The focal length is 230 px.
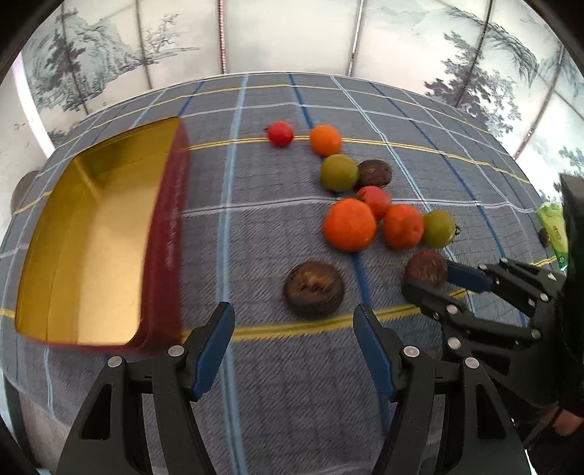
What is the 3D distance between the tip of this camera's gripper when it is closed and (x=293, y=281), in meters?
0.017

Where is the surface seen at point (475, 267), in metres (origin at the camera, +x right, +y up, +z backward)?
(0.191, -0.022, -0.175)

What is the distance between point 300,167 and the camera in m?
0.226

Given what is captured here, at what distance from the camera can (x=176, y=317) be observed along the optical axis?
13.2 cm

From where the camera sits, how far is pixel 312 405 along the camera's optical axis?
11.6 cm

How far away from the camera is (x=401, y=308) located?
6.02 inches

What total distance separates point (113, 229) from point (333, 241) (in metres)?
0.215

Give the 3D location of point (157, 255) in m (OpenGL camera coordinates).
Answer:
(-0.083, -0.005, -0.120)

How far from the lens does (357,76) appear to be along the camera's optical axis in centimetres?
68.8

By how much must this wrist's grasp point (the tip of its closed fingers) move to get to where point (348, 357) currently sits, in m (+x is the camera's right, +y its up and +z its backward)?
(0.037, -0.039, -0.003)

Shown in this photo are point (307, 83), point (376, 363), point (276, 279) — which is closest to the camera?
point (376, 363)

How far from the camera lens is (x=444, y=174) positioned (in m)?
0.251

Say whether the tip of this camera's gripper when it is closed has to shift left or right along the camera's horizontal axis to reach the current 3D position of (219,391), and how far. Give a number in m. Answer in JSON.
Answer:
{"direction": "left", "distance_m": 0.047}

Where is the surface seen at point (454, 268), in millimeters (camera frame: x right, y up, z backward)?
(128, -17, -142)

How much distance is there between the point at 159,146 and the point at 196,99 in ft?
0.623

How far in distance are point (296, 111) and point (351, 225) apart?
9.58 inches

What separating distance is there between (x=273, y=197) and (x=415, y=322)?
0.162 metres

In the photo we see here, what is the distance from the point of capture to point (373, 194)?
0.578 ft

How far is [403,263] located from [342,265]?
0.056 meters

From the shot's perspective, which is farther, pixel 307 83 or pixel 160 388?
pixel 307 83

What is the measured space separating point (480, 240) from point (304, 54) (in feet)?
2.801

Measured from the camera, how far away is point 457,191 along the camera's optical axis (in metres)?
0.235

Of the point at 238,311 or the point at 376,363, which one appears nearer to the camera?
the point at 376,363

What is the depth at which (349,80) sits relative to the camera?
430 mm

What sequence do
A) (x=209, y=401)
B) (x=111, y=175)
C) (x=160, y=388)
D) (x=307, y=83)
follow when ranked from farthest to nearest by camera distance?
1. (x=307, y=83)
2. (x=111, y=175)
3. (x=209, y=401)
4. (x=160, y=388)

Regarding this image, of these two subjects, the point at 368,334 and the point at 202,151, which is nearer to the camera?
the point at 368,334

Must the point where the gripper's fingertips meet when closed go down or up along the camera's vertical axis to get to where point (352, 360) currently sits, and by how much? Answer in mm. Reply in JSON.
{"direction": "down", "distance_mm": 41}
